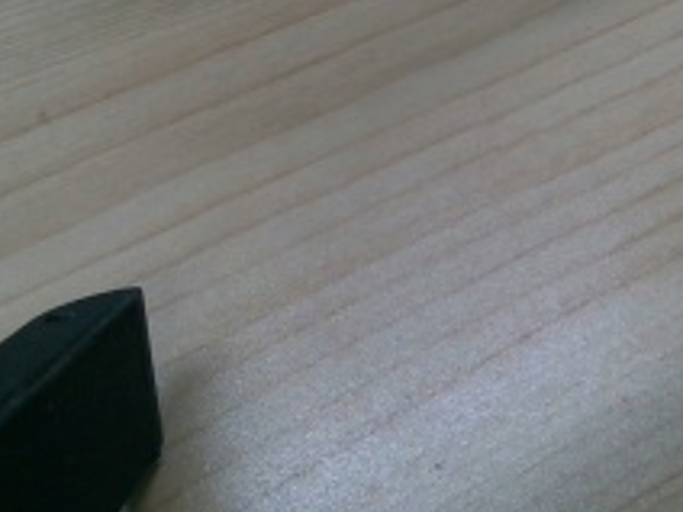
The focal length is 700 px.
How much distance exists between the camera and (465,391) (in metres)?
0.118

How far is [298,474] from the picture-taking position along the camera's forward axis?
115mm

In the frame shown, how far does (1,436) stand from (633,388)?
3.71 inches

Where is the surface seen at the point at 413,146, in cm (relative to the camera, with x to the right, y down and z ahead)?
(1.5, -2.2, 14.4)

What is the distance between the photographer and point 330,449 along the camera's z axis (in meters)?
0.116

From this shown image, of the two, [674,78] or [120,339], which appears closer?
[120,339]

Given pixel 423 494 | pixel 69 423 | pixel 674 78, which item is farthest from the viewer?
pixel 674 78

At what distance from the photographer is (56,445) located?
0.074 m

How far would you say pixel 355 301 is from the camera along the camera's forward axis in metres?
0.129

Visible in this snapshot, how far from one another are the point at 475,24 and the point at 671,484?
106 millimetres

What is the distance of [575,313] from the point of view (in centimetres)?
12.3

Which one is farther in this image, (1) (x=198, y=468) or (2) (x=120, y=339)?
(1) (x=198, y=468)

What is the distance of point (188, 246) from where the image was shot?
5.45 inches

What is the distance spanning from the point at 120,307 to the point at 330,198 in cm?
6.1

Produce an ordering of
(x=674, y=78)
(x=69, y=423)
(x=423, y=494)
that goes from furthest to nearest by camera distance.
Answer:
(x=674, y=78) → (x=423, y=494) → (x=69, y=423)

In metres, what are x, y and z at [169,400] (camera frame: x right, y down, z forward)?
(-0.029, 0.025, 0.124)

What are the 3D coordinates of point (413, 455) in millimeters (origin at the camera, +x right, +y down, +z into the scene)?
(12, 33, 114)

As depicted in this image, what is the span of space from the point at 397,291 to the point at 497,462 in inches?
1.39

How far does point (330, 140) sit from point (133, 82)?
4.7 cm

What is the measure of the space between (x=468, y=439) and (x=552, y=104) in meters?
0.074

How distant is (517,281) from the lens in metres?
0.127

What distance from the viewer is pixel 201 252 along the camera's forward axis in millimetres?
137
